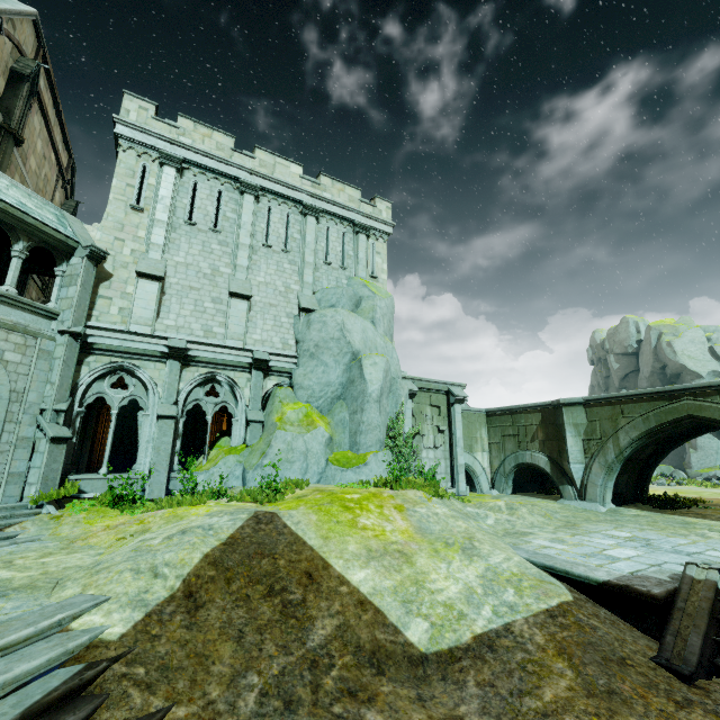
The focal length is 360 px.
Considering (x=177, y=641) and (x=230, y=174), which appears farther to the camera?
(x=230, y=174)

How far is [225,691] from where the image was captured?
4480 mm

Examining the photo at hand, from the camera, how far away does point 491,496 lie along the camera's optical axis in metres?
18.9

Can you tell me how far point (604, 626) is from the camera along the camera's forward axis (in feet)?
20.4

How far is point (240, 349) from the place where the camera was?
49.3 ft

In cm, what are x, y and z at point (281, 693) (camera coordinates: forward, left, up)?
(460, 100, -426)

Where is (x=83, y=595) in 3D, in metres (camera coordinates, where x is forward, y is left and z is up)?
(5.54, 4.25, -3.63)

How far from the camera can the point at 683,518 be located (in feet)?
45.2

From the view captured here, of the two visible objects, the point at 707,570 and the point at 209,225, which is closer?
the point at 707,570

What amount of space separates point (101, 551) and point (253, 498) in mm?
3865

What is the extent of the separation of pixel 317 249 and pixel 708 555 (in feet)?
59.4

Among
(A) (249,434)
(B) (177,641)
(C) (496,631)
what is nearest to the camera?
(B) (177,641)

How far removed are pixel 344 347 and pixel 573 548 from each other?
34.7ft

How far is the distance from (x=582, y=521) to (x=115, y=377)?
17795mm

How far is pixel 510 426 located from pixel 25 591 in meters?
20.2

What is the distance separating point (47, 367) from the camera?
1168 cm

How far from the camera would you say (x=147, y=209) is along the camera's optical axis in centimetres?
1512

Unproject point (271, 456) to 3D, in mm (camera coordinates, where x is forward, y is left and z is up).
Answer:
(13438, 3296, -3590)

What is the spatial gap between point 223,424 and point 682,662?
18752mm

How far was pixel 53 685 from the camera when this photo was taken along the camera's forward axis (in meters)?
3.95

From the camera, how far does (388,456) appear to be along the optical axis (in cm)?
1481

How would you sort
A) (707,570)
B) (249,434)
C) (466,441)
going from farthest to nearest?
(466,441) → (249,434) → (707,570)

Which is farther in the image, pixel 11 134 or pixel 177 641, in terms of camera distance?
pixel 11 134
